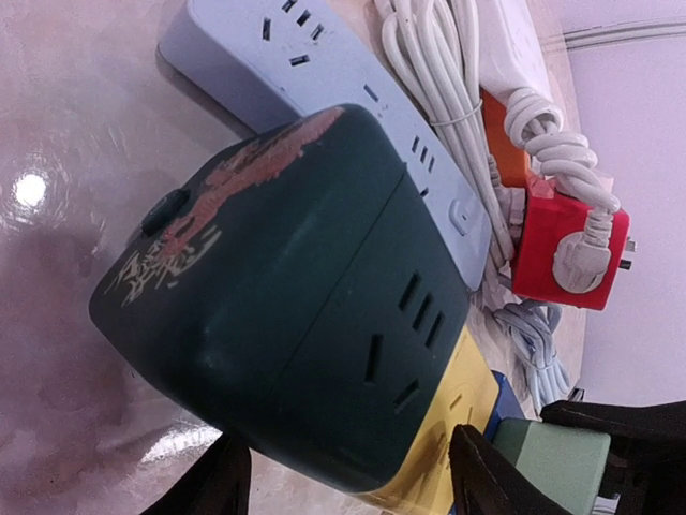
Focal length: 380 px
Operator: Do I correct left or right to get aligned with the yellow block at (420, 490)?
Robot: The answer is right.
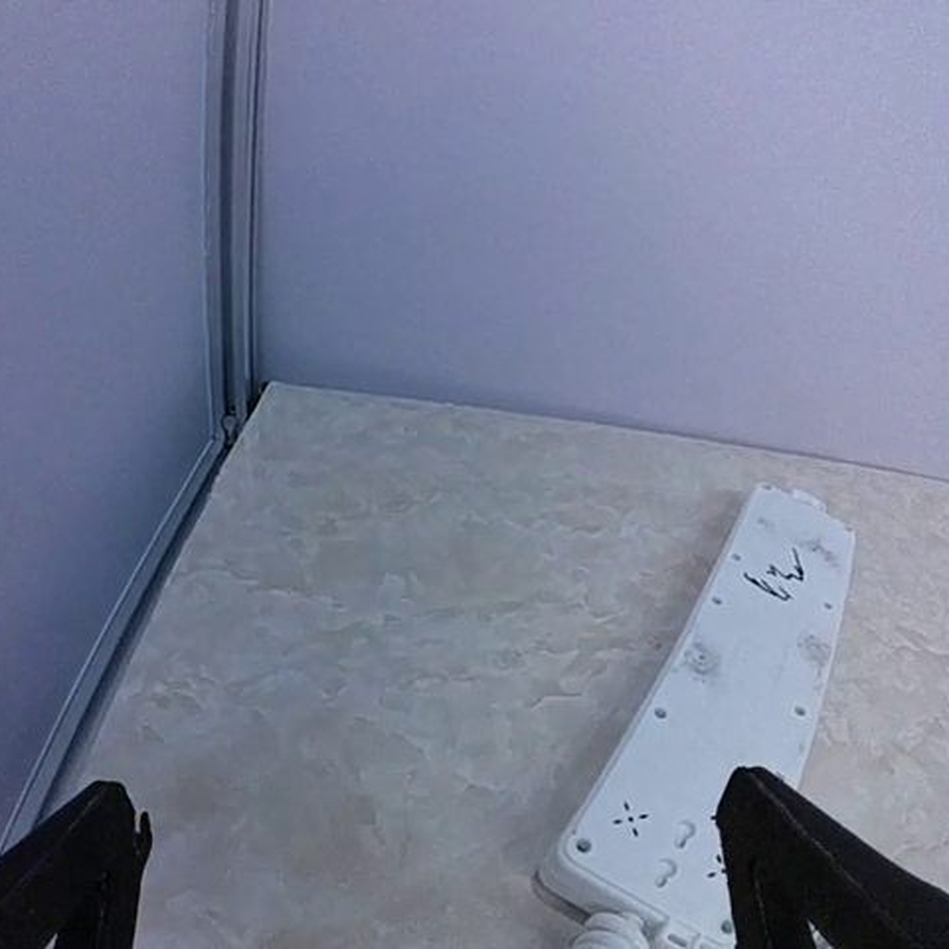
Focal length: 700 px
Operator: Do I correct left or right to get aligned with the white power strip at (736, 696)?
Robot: The answer is right.
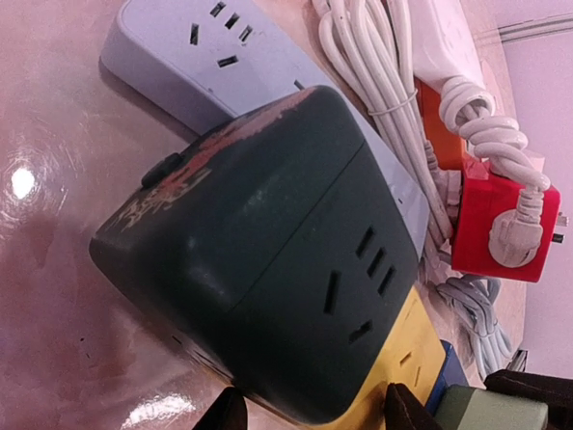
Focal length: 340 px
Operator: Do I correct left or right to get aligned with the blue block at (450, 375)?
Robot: The answer is right.
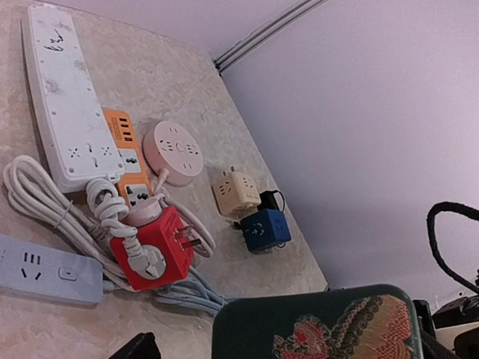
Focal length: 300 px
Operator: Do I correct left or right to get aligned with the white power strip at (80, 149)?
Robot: The answer is left.
